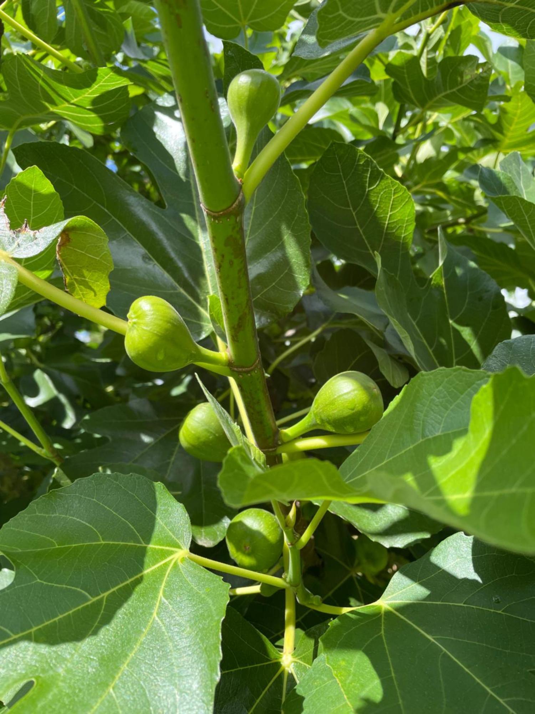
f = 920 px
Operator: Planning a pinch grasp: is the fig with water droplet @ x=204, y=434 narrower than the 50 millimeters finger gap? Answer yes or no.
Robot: Yes
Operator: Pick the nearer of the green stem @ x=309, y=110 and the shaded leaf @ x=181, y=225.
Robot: The green stem is in front.
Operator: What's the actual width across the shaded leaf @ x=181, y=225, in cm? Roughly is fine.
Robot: 19 centimeters, roughly.
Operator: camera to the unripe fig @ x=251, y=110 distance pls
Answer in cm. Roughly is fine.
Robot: 39 centimeters from the camera.
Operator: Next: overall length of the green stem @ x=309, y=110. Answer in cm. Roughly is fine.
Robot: It's 9 centimeters long.
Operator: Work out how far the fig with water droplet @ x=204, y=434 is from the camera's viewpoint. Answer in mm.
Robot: I'd estimate 468 millimeters.
